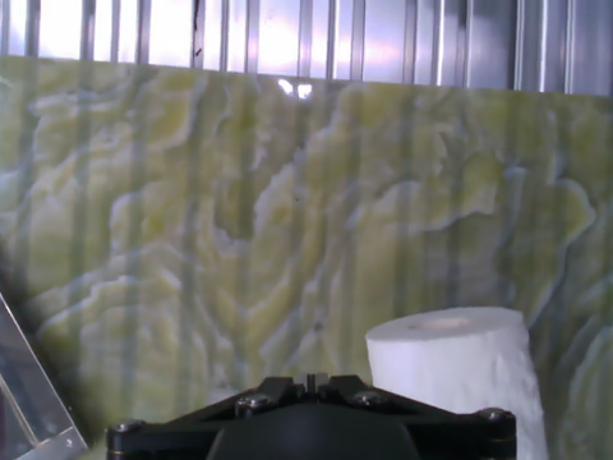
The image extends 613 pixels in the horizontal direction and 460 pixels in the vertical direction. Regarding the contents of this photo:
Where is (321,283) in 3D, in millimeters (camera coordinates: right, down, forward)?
(11, 40, 434)

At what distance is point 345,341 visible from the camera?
17.10 inches

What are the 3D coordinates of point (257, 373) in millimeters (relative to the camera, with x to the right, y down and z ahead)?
(-37, 107, 432)

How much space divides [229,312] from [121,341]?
8.0 cm

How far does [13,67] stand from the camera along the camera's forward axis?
42.5 centimetres

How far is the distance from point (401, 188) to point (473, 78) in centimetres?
10.1

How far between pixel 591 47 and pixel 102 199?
389 millimetres

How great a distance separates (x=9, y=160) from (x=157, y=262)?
129 millimetres

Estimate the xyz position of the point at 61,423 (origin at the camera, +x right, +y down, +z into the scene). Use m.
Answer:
(-0.175, 0.139, 0.422)

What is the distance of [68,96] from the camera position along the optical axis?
0.427 m

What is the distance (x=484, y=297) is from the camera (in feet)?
1.436

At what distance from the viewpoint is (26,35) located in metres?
0.427

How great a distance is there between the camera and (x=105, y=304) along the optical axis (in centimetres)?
42.8

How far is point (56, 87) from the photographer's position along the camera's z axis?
0.427 m

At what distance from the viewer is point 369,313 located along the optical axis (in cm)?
43.5

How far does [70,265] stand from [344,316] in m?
0.204

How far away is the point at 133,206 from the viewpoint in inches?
16.87

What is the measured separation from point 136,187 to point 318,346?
0.590ft
